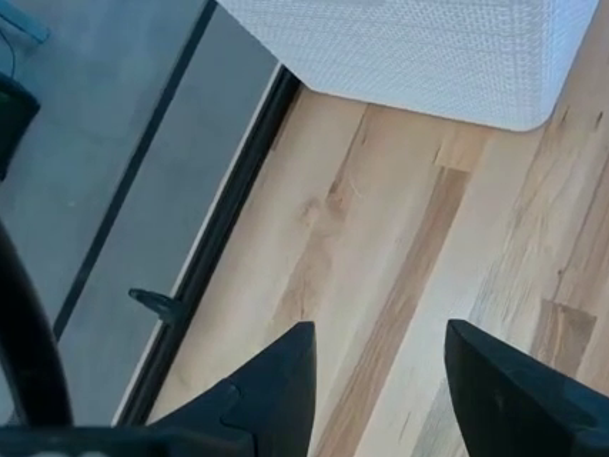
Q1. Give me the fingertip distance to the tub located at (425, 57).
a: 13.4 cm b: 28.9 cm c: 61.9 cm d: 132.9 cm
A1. b

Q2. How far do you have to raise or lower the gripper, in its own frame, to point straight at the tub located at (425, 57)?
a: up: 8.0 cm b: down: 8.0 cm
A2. a

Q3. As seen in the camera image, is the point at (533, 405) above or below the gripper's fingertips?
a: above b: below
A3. b

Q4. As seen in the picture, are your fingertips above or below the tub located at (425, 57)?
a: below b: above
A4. a

